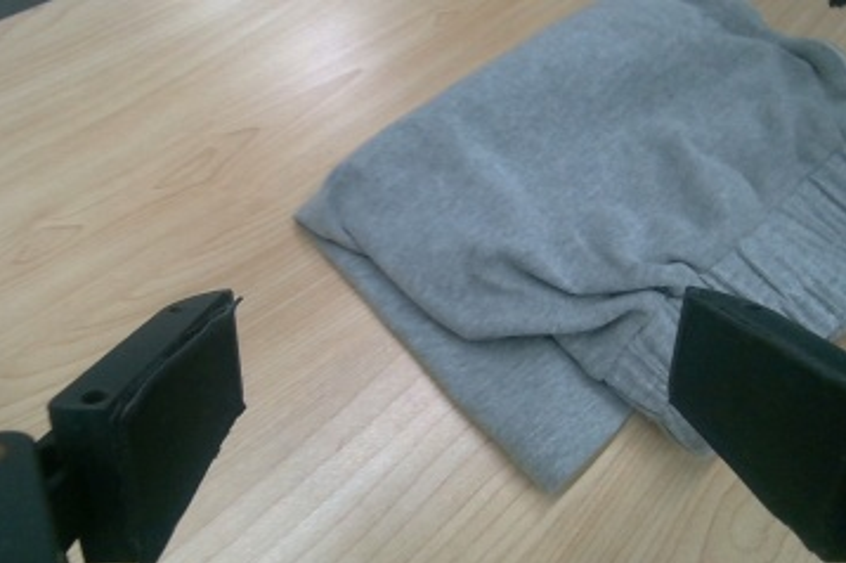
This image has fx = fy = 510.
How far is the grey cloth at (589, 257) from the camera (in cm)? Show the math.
True size ≈ 22.3 cm
Endpoints: (433, 375), (845, 65)
Apparent size = √((845 - 433)² + (375 - 65)²) = 516 px
Depth = focal length × true size / apparent size = 510 × 22.3 / 516 = 22.0 cm
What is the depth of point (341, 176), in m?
0.23
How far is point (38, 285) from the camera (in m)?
0.23
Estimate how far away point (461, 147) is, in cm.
22.5
